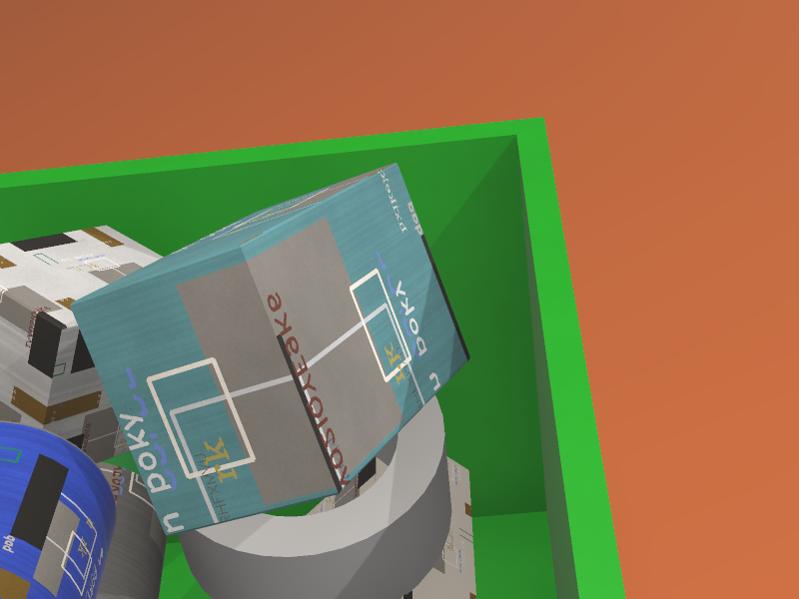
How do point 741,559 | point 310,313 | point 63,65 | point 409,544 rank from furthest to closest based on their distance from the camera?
point 63,65 → point 741,559 → point 409,544 → point 310,313

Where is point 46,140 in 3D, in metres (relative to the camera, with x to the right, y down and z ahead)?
(-0.273, -0.123, 1.104)

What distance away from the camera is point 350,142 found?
0.60 meters

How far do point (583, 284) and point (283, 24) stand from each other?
471 millimetres

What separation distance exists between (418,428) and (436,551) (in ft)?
0.17

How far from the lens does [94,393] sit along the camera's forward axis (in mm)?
537

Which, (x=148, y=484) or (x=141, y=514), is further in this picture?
(x=141, y=514)

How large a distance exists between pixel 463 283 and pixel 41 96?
0.65 metres

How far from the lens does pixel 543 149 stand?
1.886 ft

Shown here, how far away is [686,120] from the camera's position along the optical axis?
3.324 ft

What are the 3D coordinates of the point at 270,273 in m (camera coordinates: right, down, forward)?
(-0.040, -0.008, 0.436)

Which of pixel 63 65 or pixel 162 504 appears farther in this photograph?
pixel 63 65

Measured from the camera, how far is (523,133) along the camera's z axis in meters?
0.59

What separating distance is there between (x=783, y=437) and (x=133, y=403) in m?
0.41

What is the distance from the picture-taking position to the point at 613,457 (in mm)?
744

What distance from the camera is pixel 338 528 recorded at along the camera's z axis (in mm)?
525

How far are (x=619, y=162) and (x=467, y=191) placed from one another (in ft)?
1.30

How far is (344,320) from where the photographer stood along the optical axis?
471mm

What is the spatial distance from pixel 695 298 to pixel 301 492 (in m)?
0.46

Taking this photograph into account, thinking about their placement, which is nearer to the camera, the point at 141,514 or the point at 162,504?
the point at 162,504

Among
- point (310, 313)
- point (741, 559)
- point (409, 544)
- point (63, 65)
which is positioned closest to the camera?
point (310, 313)

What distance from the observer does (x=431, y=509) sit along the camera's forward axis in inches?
21.54

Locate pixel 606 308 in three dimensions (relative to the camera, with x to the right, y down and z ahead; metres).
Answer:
(0.123, 0.006, 0.847)
